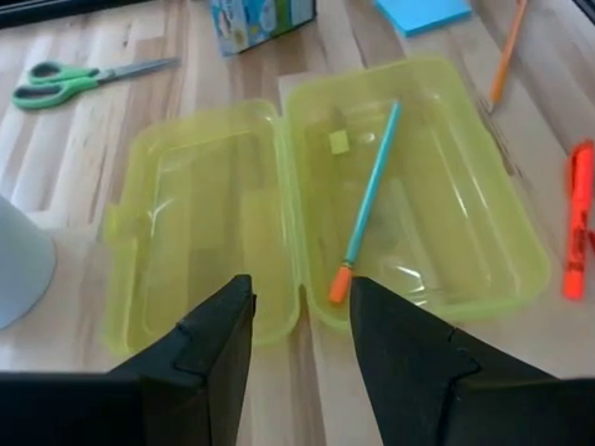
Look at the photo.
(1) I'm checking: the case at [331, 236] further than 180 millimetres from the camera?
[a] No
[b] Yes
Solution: [b]
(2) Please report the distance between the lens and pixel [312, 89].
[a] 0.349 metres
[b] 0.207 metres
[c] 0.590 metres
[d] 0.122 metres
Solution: [a]
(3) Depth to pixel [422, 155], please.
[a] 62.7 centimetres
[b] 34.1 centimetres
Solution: [b]
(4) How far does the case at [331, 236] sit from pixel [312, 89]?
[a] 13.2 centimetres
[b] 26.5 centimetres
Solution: [a]
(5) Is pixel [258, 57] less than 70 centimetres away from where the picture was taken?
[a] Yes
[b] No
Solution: [a]
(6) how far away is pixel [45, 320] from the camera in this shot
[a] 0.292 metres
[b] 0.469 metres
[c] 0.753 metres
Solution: [a]
